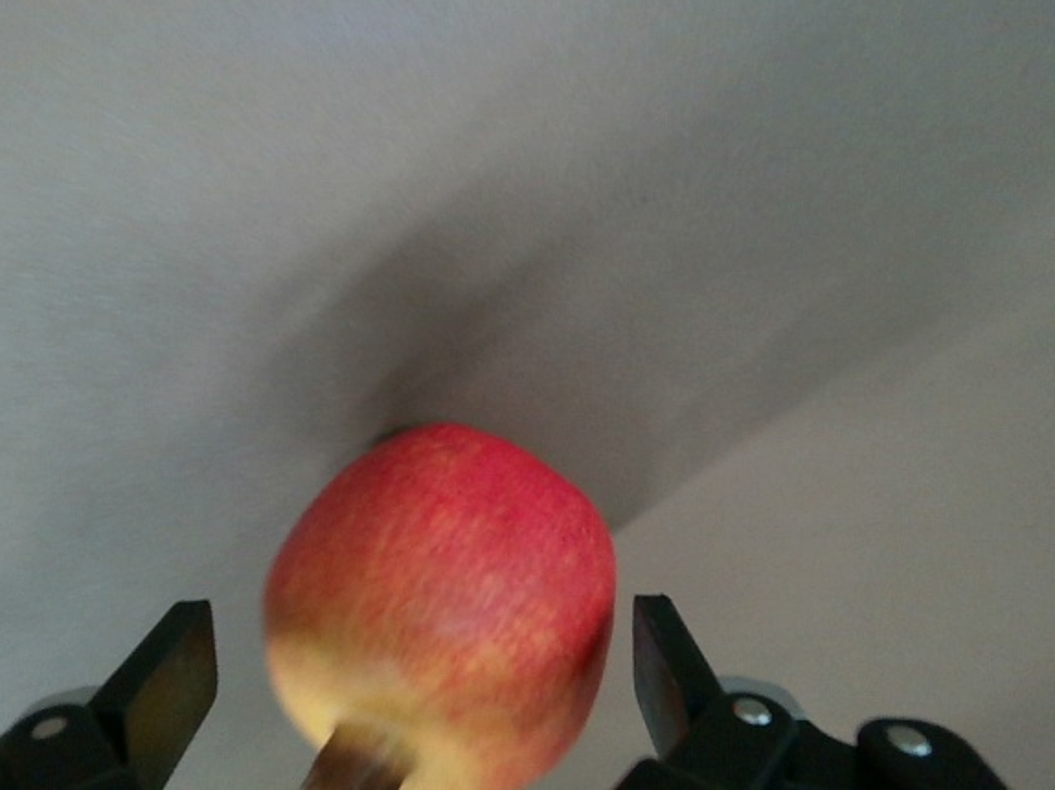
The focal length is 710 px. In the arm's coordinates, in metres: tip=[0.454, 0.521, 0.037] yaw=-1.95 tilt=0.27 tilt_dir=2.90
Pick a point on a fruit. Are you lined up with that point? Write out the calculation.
Fruit: pixel (440, 592)
Where the gripper would land: (424, 610)
Gap right in the picture ≈ 0.004 m
Gap up in the picture ≈ 0.028 m
Picture right, in the arm's axes = (cos(yaw), sin(yaw)) = (cos(-1.95), sin(-1.95)) = (-0.370, -0.929)
Picture up, in the arm's axes = (-sin(yaw), cos(yaw)) = (0.929, -0.370)
Move = gap right × picture right + gap up × picture up = 0.004 × (-0.370, -0.929) + 0.028 × (0.929, -0.370) = (0.025, -0.014) m
New position = tip + move = (0.454, 0.521) + (0.025, -0.014) = (0.479, 0.507) m
Length of the move = √(0.025² + (-0.014)²) = 0.029 m
Lined up (within 0.02 m)? 0.029 ≥ 0.02, so no
